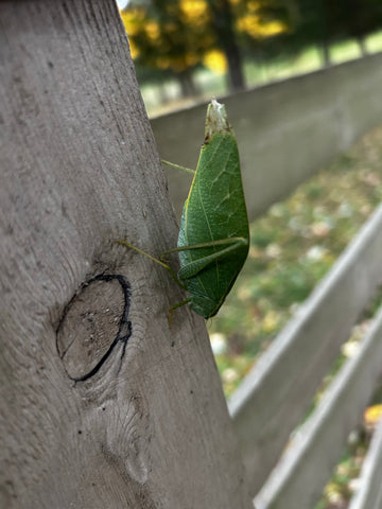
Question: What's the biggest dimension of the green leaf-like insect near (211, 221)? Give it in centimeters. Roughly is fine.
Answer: Best guess, 5 centimeters.

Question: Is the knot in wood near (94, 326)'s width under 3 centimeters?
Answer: Yes.

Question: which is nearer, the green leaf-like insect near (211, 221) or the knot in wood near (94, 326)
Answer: The knot in wood is nearer the lens.

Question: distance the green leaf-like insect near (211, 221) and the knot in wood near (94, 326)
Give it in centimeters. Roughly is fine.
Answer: 4 centimeters

